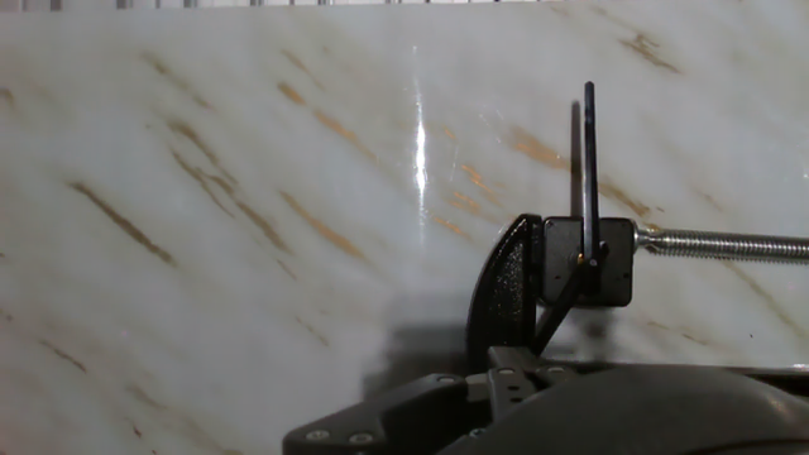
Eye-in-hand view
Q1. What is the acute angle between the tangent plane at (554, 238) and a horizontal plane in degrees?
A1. Approximately 6 deg

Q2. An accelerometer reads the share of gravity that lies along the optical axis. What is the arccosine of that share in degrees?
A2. Approximately 1 deg

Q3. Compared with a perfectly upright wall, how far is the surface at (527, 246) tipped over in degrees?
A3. Approximately 58 deg

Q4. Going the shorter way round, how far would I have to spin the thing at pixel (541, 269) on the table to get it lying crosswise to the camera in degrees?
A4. Approximately 62 deg

